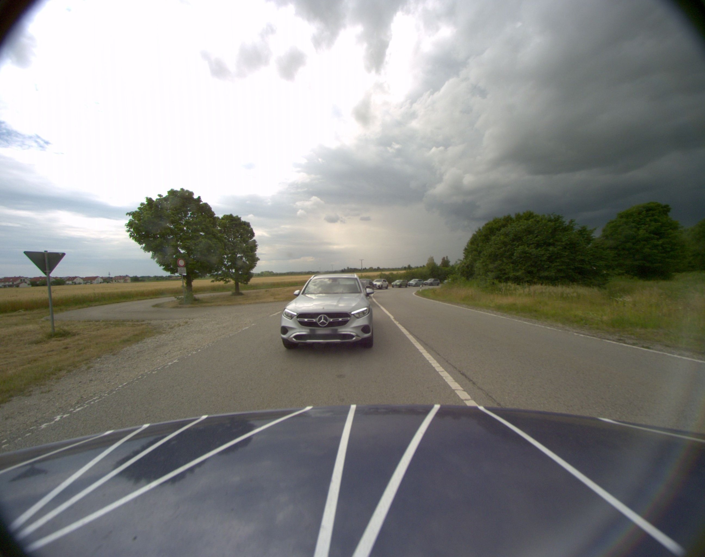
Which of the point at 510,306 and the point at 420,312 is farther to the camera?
the point at 510,306

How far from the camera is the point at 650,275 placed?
3249 cm

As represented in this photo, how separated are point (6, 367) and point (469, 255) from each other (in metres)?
34.0

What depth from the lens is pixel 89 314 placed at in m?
15.3

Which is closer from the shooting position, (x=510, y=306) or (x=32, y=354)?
(x=32, y=354)

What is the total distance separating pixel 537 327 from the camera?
8.13 m

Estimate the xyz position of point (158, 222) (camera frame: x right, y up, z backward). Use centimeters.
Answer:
(-1291, 386, -1639)

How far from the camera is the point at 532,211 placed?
28740 millimetres

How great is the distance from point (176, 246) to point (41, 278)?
9612mm

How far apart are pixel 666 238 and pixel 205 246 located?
50589 millimetres

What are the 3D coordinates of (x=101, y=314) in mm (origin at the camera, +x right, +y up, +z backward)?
(-15279, -2004, -14965)

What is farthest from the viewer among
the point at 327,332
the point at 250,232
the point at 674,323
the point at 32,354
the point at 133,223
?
the point at 250,232

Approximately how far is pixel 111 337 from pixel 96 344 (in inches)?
37.0

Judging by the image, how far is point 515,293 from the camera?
16047mm

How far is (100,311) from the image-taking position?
16.9 meters

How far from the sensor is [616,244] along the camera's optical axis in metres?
32.8

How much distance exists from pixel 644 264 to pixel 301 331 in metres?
46.8

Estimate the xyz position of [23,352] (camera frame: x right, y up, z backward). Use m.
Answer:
(-8.95, -1.93, -6.71)

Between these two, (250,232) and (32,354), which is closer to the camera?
(32,354)

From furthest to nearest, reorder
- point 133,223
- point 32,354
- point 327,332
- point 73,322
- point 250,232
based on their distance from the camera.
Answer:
point 250,232
point 133,223
point 73,322
point 32,354
point 327,332

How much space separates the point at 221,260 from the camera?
72.3 ft

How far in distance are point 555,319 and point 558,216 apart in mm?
14654

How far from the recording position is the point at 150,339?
7.76 m
